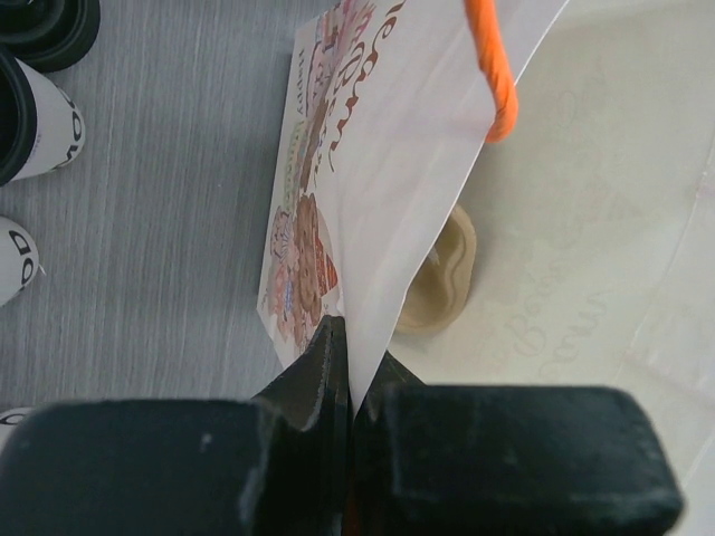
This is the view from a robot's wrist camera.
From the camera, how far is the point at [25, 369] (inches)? 13.3 in
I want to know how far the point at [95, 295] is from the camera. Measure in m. 0.338 m
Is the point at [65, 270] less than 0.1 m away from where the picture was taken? Nope
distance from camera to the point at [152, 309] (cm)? 34.9 cm
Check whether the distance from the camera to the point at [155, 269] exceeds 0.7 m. Nope
